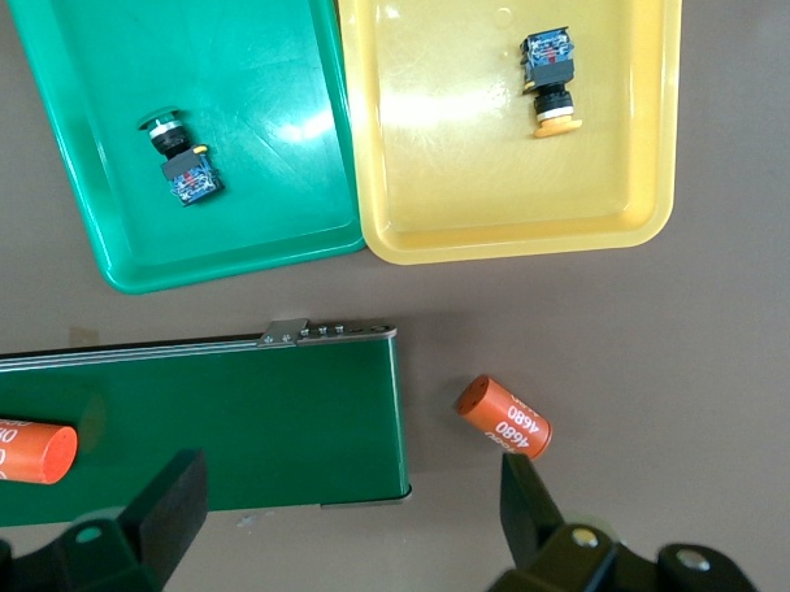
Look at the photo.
Current distance from fingertips to the green tray seen at column 230, row 46 (centimetres)? Reply in plain English.
Distance is 38.7 centimeters.

Current distance from fingertips to the yellow tray seen at column 459, row 182 (centimetres)? Reply in plain English.
Distance is 32.6 centimeters.

Current distance from fingertips to the orange cylinder seen at column 485, row 404 (centimetres)? Reply in plain English.
Distance is 31.1 centimeters.

